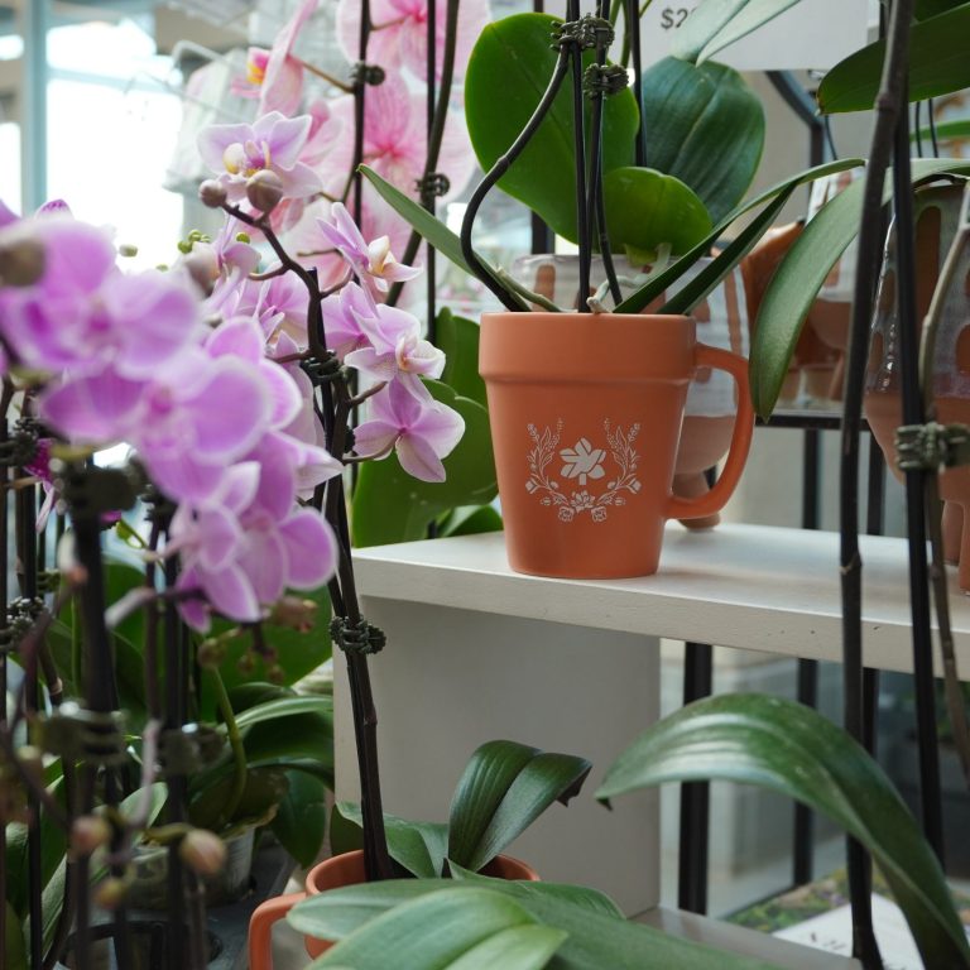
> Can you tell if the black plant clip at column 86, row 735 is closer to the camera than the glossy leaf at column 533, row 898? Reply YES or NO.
YES
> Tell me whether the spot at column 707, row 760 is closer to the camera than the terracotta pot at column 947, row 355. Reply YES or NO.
YES
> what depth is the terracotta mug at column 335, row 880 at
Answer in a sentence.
The terracotta mug at column 335, row 880 sits about 84.5 cm away.
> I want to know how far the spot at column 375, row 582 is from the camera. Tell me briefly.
Looks like 92.8 cm.
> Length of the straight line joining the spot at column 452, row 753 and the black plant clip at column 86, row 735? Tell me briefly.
Approximately 41.8 cm.
